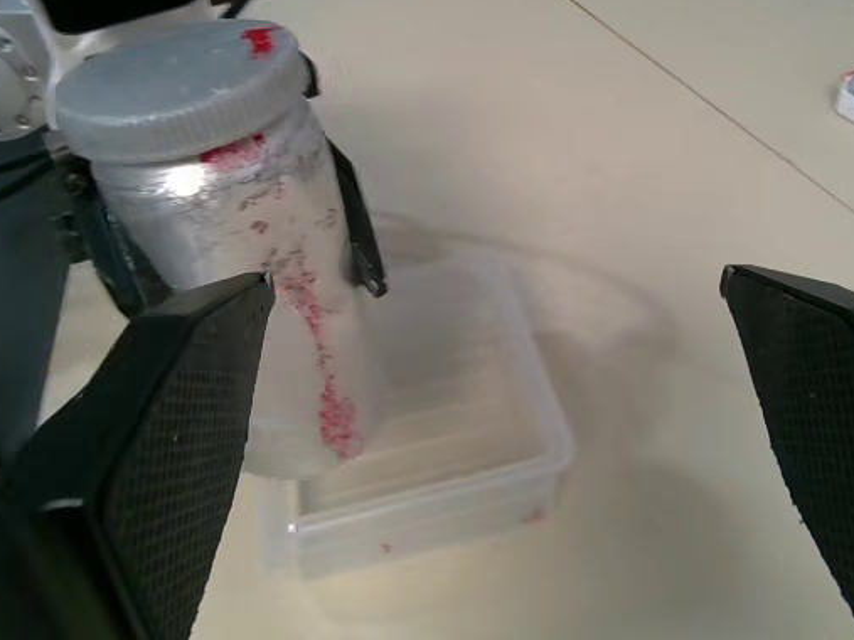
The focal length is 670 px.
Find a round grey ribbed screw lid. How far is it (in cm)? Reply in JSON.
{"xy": [177, 93], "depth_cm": 13.3}
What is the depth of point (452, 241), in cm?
36.4
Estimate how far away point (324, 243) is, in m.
0.16
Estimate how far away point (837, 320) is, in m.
0.07
